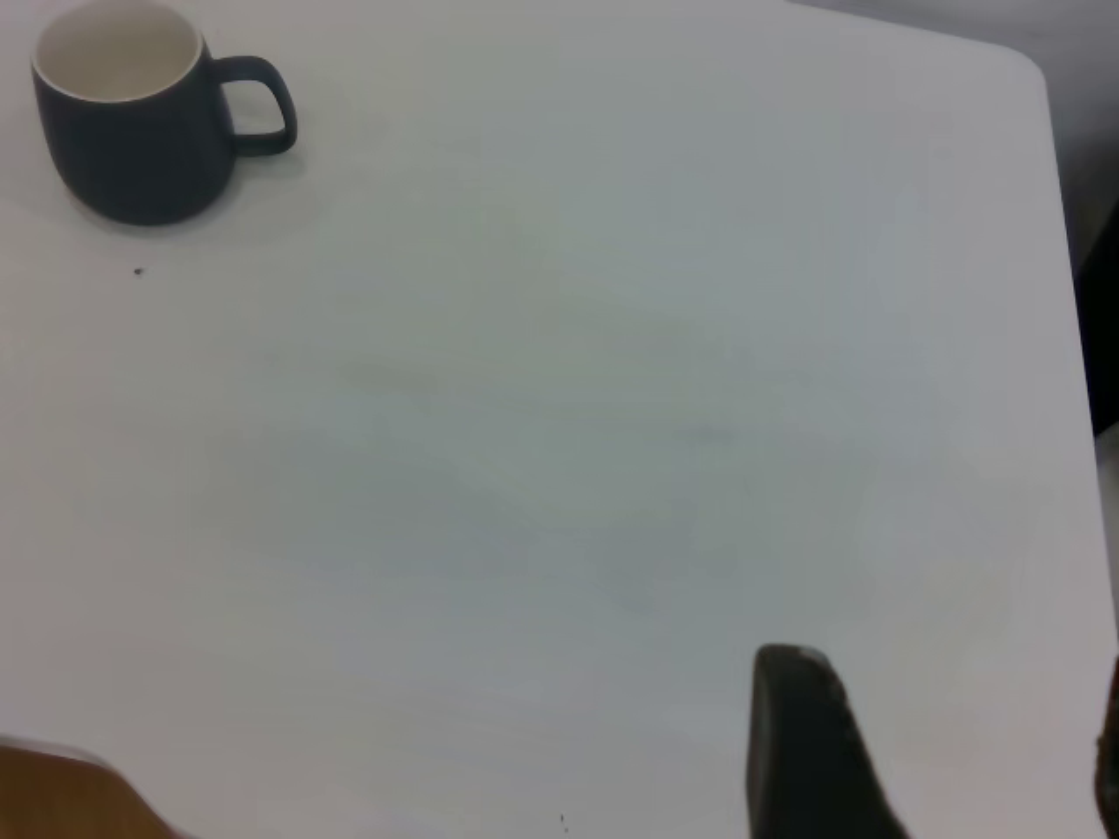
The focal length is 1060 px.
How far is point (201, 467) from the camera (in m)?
0.498
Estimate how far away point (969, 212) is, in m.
0.626
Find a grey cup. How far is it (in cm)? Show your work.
Position in the image: (132, 133)
Endpoints: (56, 167), (211, 55)
Apparent size = sqrt((211 - 56)**2 + (167 - 55)**2) = 191 px
Physical size ~ 10.0 cm
Depth = focal length * physical size / apparent size = 1060 * 10.0 / 191 = 55.5 cm
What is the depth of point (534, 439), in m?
0.523
